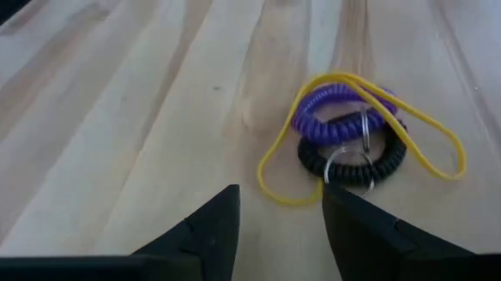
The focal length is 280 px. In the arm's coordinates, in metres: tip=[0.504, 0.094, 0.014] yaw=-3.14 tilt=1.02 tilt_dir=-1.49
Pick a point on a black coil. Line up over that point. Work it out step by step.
Black coil: pixel (349, 175)
Where the gripper would land: (290, 223)
Gap right in the picture ≈ 0.028 m
Gap up in the picture ≈ 0.018 m
Picture right, in the arm's axes = (cos(yaw), sin(yaw)) = (cos(-3.14), sin(-3.14)) = (-1.000, -0.002)
Picture up, in the arm's axes = (-sin(yaw), cos(yaw)) = (0.002, -1.000)
Move = gap right · picture right + gap up · picture up = 0.028 · (-1.000, -0.002) + 0.018 · (0.002, -1.000) = (-0.028, -0.018) m
New position = tip + move = (0.504, 0.094) + (-0.028, -0.018) = (0.476, 0.076) m
Length of the move = √((-0.028)² + (-0.018)²) = 0.033 m
Lined up to begin with (within 0.02 m)? 0.033 ≥ 0.02, so no
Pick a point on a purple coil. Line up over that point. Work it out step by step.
Purple coil: pixel (326, 134)
Where the gripper would land: (290, 223)
Gap right in the picture ≈ 0.019 m
Gap up in the picture ≈ 0.033 m
Picture right, in the arm's axes = (cos(yaw), sin(yaw)) = (cos(-3.14), sin(-3.14)) = (-1.000, -0.002)
Picture up, in the arm's axes = (-sin(yaw), cos(yaw)) = (0.002, -1.000)
Move = gap right · picture right + gap up · picture up = 0.019 · (-1.000, -0.002) + 0.033 · (0.002, -1.000) = (-0.019, -0.033) m
New position = tip + move = (0.504, 0.094) + (-0.019, -0.033) = (0.485, 0.061) m
Length of the move = √((-0.019)² + (-0.033)²) = 0.038 m
Lined up to begin with (within 0.02 m)? 0.038 ≥ 0.02, so no
